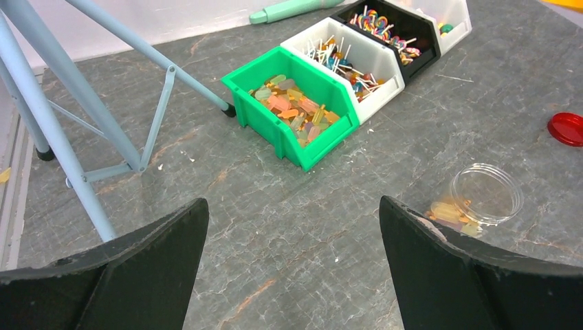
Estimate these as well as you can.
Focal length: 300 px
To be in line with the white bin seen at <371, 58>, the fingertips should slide 0.133 m to the right.
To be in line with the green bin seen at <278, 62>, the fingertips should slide 0.025 m to the left.
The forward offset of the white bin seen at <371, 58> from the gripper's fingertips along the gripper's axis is 0.380 m.
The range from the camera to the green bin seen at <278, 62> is 0.487 m.
